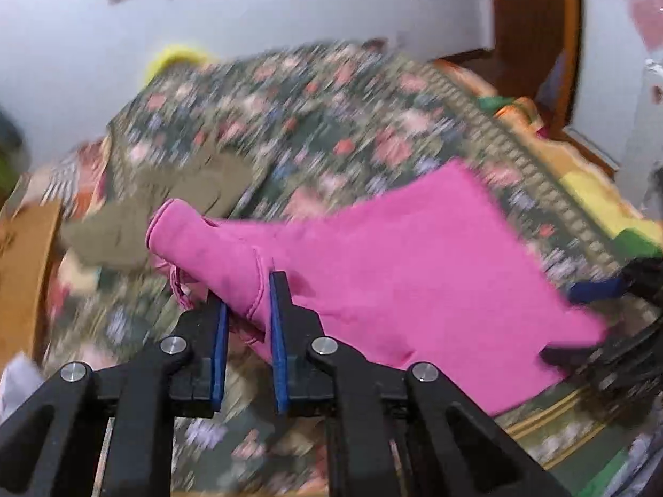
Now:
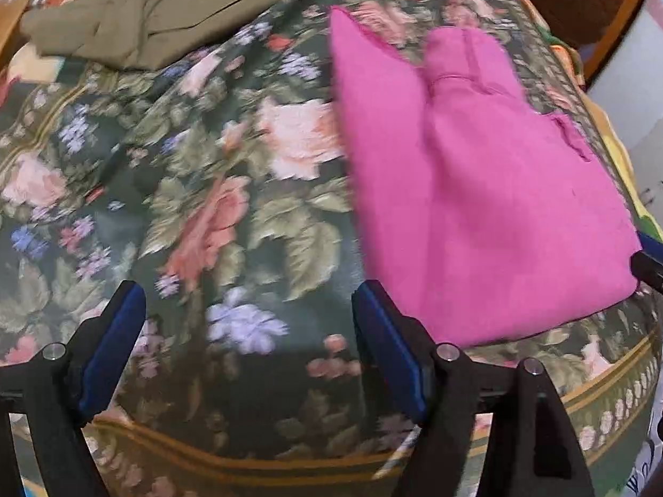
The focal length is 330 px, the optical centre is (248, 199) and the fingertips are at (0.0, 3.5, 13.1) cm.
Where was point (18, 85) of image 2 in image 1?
[70, 295]
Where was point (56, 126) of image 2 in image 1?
[103, 324]
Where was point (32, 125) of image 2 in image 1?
[86, 323]
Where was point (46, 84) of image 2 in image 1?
[91, 293]
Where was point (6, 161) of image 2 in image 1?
[72, 351]
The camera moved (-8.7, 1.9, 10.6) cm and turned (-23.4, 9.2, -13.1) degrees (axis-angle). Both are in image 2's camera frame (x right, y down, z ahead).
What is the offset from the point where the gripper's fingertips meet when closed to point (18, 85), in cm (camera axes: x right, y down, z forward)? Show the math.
Match in image 1: (70, 295)
Lens distortion: too large to triangulate
Depth ≈ 23.0 cm
Right of the camera ≈ -20.7 cm
Down from the camera ≈ -10.3 cm
Offset = (right, down, depth) - fingertips = (-20.7, -10.3, 23.0) - (0.0, 3.5, 13.1) = (-20.7, -13.8, 9.9) cm
Would closing now pinch that exact spot? no
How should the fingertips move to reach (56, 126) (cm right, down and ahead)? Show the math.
Match in image 1: (103, 324)
Lens distortion: too large to triangulate
Depth ≈ 23.5 cm
Right of the camera ≈ -15.9 cm
Down from the camera ≈ -6.1 cm
Offset = (right, down, depth) - fingertips = (-15.9, -6.1, 23.5) - (0.0, 3.5, 13.1) = (-15.9, -9.6, 10.4) cm
Would closing now pinch that exact spot? no
